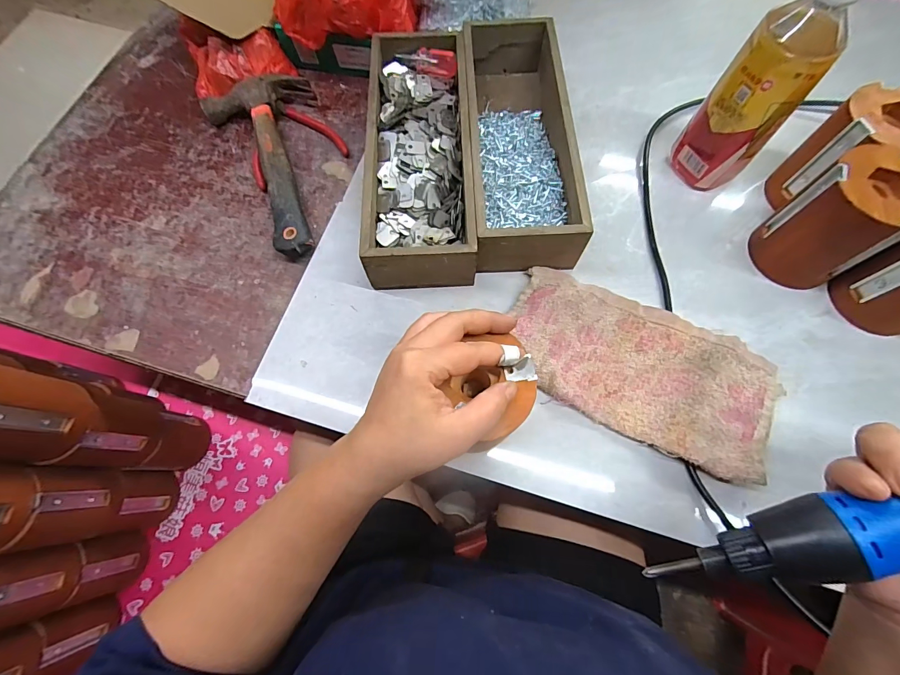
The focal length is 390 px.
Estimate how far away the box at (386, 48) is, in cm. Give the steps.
Edge pixels: (412, 33), (419, 287)
Real size ≈ 26.4 cm
Size in pixels = √((419 - 412)² + (287 - 33)²) = 254 px
Distance = focal length × real size / size in pixels = 390 × 26.4 / 254 = 40.5 cm
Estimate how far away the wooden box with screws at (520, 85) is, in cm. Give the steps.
Edge pixels: (522, 19), (536, 265)
Real size ≈ 25.9 cm
Size in pixels = √((536 - 522)² + (265 - 19)²) = 246 px
Distance = focal length × real size / size in pixels = 390 × 25.9 / 246 = 41.1 cm
